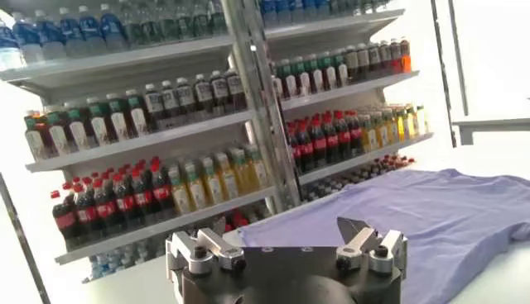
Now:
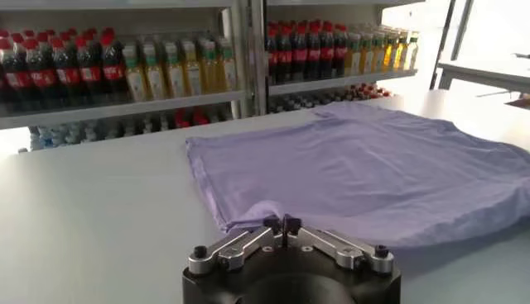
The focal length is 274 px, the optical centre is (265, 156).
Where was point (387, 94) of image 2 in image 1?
[413, 160]
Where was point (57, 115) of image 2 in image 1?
[116, 239]
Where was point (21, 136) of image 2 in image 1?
[82, 267]
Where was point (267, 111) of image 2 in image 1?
[300, 199]
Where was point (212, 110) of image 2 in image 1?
[249, 209]
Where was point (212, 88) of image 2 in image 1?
[247, 189]
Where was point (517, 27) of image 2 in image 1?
[515, 75]
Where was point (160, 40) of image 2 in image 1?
[196, 157]
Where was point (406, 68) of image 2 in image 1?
[422, 132]
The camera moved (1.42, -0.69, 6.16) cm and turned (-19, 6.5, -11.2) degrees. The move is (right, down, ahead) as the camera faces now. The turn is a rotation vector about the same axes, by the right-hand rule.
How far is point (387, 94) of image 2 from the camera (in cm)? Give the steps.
In image 1: (413, 160)
Lens distortion: small
Without the rotation = (413, 160) rotated by (19, -6.5, 11.2) degrees = (384, 95)
Disparity in x = 384 − 387 = -3 px, too small to triangulate
Depth ≈ 149.4 cm
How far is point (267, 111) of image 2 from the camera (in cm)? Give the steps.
In image 1: (300, 199)
Lens distortion: small
Without the rotation = (300, 199) rotated by (19, -6.5, 11.2) degrees = (269, 111)
Disparity in x = 269 − 267 = 2 px, too small to triangulate
Depth ≈ 112.9 cm
